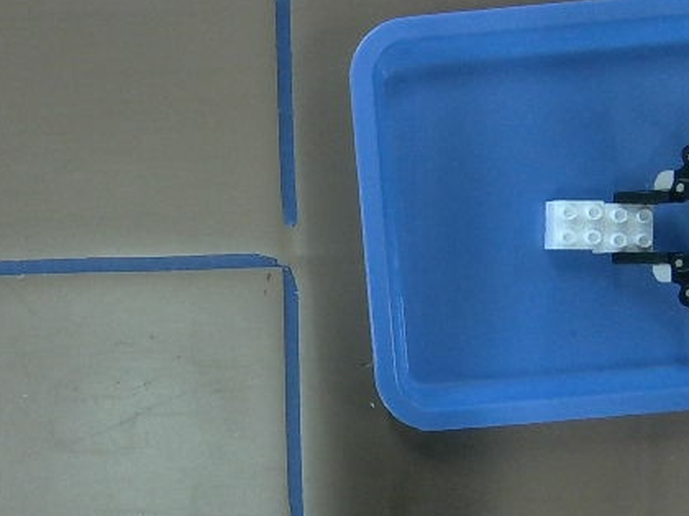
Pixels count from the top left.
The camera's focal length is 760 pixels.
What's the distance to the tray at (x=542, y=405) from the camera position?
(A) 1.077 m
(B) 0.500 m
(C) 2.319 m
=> (B)
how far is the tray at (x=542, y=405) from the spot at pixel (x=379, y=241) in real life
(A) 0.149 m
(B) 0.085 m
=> (A)
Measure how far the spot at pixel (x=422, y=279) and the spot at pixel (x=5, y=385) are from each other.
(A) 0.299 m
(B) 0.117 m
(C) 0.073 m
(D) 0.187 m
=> (A)
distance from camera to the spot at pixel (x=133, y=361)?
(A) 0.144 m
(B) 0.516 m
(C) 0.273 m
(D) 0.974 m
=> (B)
